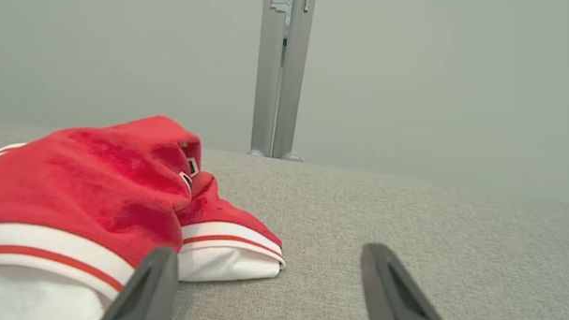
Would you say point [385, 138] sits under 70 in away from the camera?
Yes

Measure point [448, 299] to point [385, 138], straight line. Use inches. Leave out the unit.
21.0

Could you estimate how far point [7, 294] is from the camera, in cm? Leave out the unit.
18.2

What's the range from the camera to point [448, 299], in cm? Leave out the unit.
29.7

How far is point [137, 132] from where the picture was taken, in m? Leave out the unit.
0.233

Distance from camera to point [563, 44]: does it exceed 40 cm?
Yes

